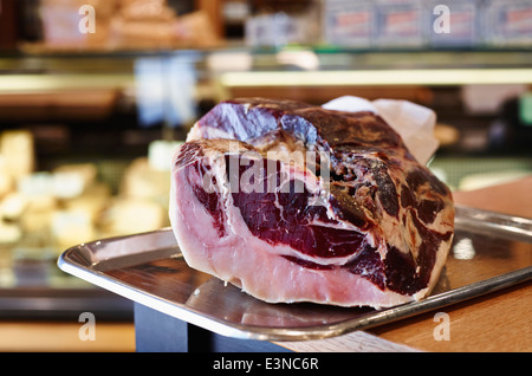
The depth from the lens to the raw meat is 83 cm.
